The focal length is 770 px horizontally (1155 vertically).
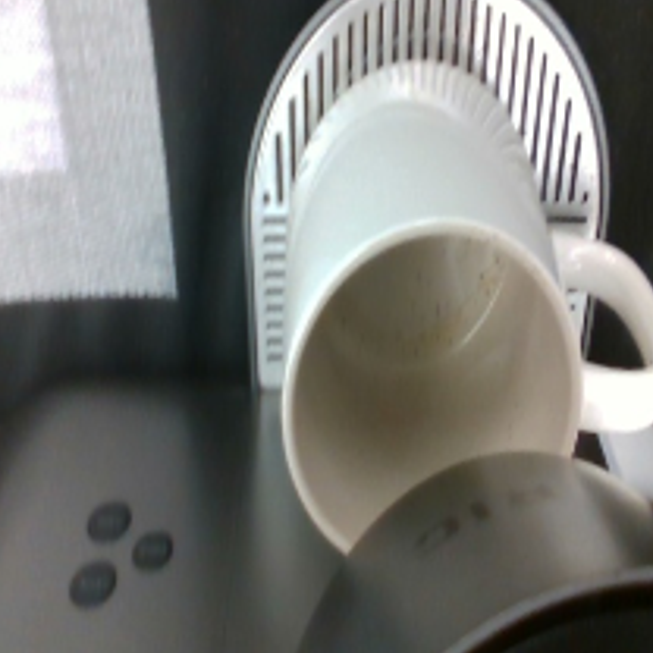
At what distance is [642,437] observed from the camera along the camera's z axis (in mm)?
337

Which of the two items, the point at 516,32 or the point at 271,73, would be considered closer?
the point at 516,32

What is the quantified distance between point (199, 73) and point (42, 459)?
12.6cm

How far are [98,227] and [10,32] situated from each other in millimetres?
64

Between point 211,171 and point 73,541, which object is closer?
point 73,541

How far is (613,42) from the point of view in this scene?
316 mm

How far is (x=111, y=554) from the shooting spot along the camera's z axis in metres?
0.293

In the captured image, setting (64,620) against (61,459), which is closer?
(64,620)

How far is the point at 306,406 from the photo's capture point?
26.5cm

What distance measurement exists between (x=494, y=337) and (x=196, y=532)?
12.9cm

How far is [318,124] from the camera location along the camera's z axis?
0.300 m

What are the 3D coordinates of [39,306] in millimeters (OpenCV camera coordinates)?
(-133, -6, 365)

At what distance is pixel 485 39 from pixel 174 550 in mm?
174

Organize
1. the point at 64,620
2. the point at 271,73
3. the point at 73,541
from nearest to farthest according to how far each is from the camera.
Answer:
the point at 64,620, the point at 73,541, the point at 271,73

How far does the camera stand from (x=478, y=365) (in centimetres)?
31.5

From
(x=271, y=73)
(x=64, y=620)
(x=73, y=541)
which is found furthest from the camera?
(x=271, y=73)

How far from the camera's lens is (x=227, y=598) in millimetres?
278

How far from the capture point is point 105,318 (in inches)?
14.39

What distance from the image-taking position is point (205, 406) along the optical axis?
1.140 feet

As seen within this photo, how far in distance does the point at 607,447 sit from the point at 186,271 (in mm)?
193

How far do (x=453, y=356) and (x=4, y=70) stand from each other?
8.01 inches

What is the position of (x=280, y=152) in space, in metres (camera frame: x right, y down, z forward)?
(-0.018, -0.047, 0.308)

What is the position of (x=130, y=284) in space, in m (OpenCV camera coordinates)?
(-0.090, -0.013, 0.359)
